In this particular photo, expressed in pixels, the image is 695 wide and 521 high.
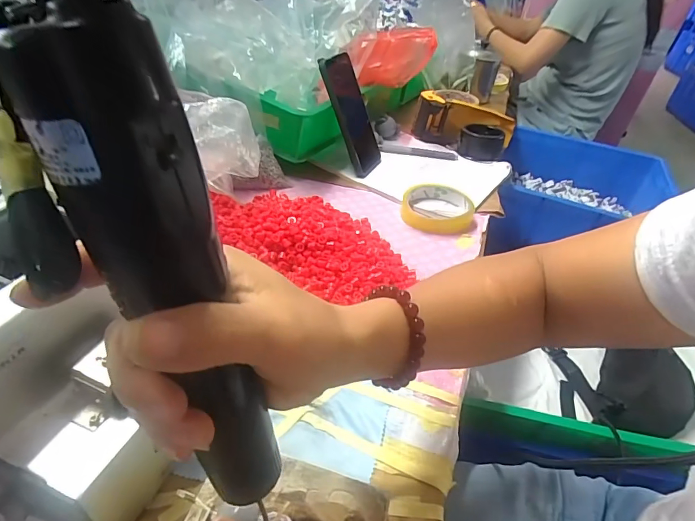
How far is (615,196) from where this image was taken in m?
1.363

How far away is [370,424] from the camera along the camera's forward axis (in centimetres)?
33.6

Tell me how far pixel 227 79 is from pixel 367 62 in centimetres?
23.0

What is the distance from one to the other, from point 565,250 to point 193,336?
0.258 metres

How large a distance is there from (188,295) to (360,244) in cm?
35.0

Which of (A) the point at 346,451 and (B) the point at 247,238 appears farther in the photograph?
(B) the point at 247,238

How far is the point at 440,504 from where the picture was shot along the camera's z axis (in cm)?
29.8

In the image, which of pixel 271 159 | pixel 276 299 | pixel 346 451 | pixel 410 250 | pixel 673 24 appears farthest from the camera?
pixel 673 24

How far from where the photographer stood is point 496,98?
3.387 feet

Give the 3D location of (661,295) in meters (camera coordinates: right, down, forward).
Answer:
(0.166, 0.019, 0.226)

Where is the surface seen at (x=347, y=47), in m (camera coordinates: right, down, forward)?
(-0.001, -0.380, 0.766)

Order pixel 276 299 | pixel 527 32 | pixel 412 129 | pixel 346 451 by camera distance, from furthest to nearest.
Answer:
pixel 527 32
pixel 412 129
pixel 346 451
pixel 276 299

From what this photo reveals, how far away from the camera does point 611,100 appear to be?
1.405 metres

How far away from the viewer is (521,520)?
1.103 ft

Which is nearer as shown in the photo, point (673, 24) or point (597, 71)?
point (597, 71)

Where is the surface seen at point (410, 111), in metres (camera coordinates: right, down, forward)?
(0.129, -0.303, 0.871)

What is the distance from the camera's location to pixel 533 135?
1367 mm

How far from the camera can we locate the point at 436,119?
77.1 centimetres

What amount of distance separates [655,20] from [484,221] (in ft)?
4.653

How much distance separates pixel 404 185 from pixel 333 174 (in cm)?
17.3

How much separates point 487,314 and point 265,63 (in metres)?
0.539

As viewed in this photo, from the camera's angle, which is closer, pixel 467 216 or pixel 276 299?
pixel 276 299

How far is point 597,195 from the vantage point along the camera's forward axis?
4.488ft
